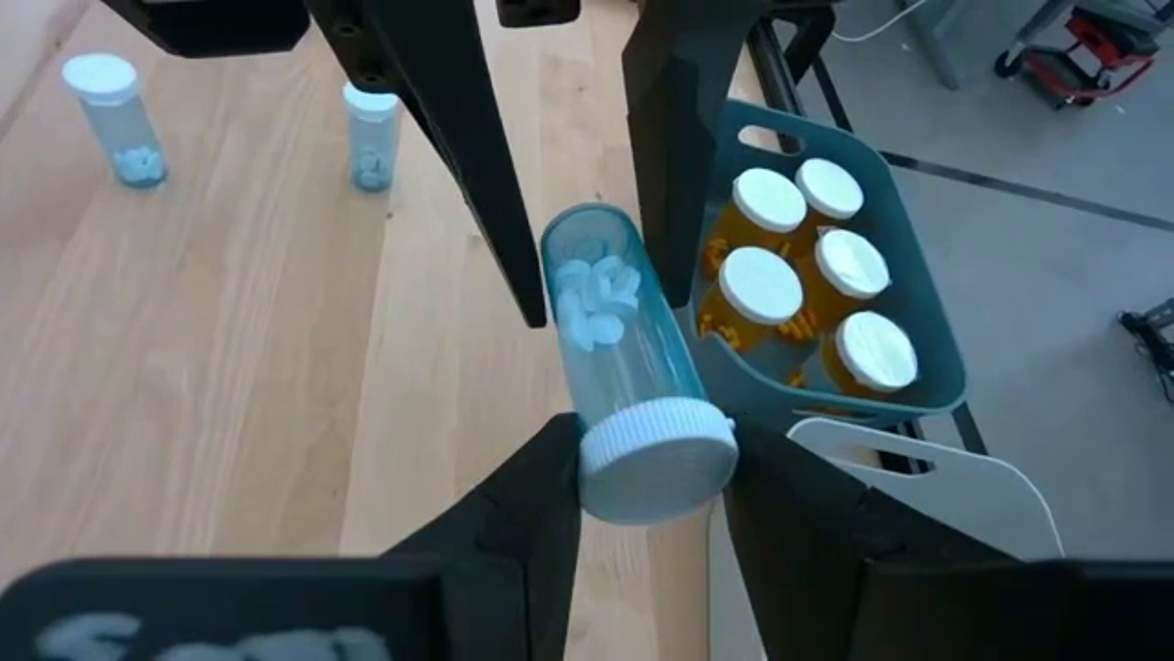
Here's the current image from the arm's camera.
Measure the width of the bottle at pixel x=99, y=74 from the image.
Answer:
Maybe 27 mm.
